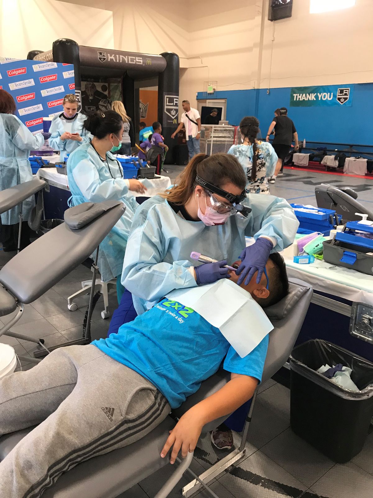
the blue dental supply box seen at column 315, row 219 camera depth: 2.80 m
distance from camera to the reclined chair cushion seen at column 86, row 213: 2.16 m
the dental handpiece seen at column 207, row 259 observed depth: 1.96 m
